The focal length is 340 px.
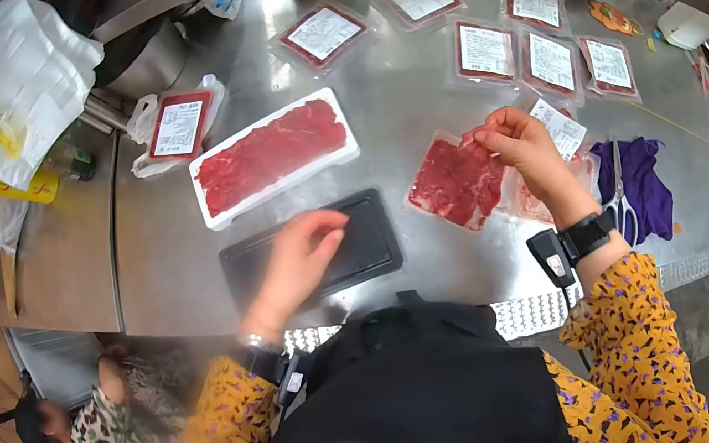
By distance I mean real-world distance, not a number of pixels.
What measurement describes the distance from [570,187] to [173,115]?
671 millimetres

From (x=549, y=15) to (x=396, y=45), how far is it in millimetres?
347

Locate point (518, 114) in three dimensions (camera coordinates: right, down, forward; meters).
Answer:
(0.186, -0.130, 0.349)

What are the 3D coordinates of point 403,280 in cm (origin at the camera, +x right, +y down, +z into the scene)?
(7.5, 9.1, 51.8)

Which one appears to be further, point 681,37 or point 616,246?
point 681,37

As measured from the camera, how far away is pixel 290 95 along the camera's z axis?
1.884ft

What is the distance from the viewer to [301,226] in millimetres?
377

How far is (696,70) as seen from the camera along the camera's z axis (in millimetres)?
498

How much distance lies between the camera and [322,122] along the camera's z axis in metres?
0.533

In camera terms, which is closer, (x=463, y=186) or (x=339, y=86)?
(x=463, y=186)

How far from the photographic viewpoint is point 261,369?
0.339 m

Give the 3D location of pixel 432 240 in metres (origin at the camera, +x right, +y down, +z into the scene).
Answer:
(0.120, 0.029, 0.513)

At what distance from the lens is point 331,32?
1.855 ft

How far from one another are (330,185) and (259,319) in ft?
0.874

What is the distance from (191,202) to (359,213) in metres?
0.309

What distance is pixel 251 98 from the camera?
1.931ft

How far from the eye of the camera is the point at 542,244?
0.325 m

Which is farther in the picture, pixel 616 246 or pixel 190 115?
pixel 190 115

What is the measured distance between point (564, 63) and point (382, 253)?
50.7 cm

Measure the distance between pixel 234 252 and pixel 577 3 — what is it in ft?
3.169

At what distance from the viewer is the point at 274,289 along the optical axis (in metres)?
0.353
